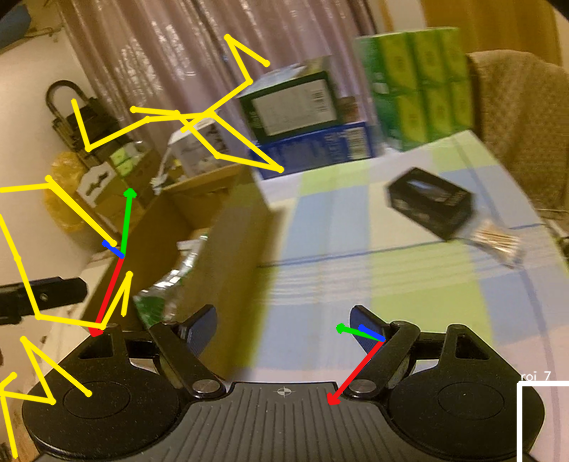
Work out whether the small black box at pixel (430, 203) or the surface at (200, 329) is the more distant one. The small black box at pixel (430, 203)
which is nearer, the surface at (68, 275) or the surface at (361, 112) The surface at (361, 112)
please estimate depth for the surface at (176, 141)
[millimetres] 589 mm
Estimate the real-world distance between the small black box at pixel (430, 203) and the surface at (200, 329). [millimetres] 355 mm
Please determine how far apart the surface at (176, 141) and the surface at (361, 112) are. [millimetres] 449 mm
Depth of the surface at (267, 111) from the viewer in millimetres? 512 mm
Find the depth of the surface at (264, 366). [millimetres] 315 mm
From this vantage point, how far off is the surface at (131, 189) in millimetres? 1101 mm
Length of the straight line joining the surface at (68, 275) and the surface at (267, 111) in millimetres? 1641 mm
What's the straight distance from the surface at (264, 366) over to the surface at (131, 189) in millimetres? 1135 mm
